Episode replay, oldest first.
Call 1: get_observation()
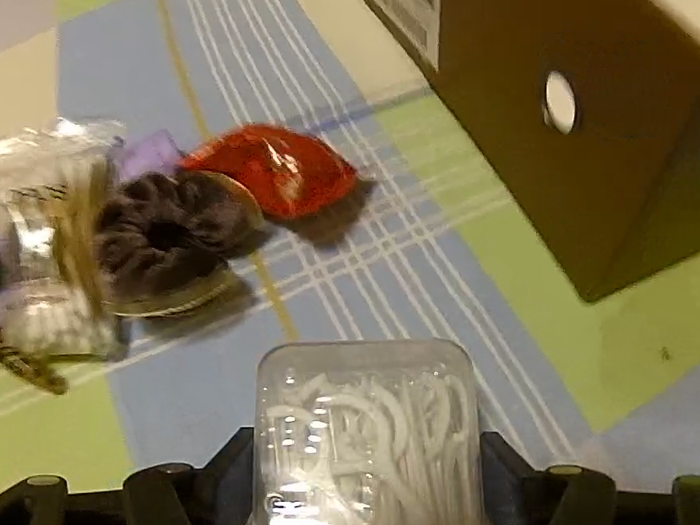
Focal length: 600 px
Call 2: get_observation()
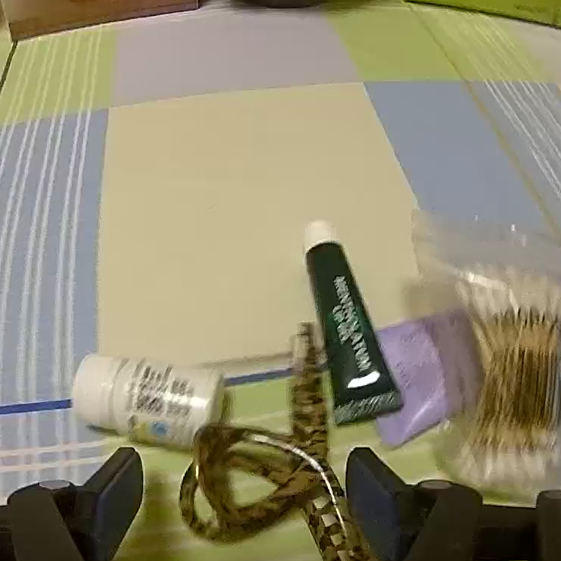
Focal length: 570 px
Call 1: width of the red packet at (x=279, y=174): 1.2 inches
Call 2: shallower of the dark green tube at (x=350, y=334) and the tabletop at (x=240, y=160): the dark green tube
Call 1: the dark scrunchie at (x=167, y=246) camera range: 7.6 inches
